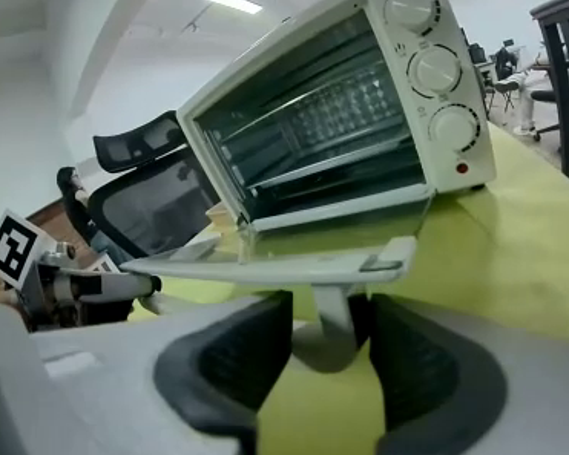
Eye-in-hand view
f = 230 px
The extra depth of point (289, 196) over point (281, 301) is 338 mm.
The distance from the camera to point (215, 210) is 686 mm.
From the viewpoint of this photo, point (186, 351) is 64 mm away.
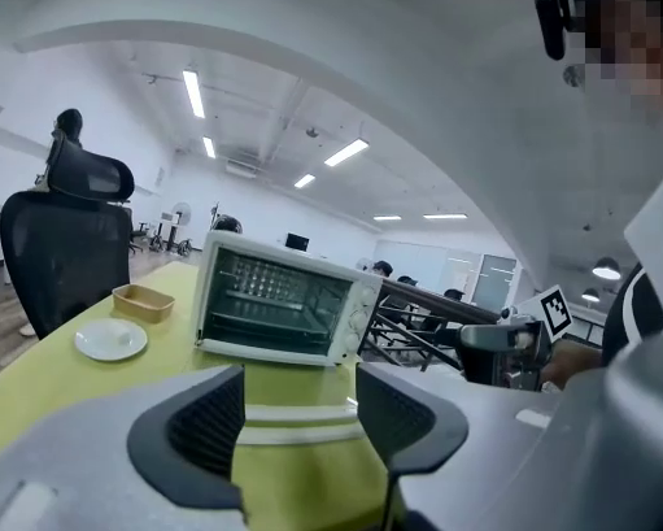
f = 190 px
The extra depth of point (314, 244) over point (245, 99) is 3023 mm.
The distance from the camera to point (232, 409) is 70 mm.
From the viewpoint of this photo, point (312, 269) is 427 mm away.
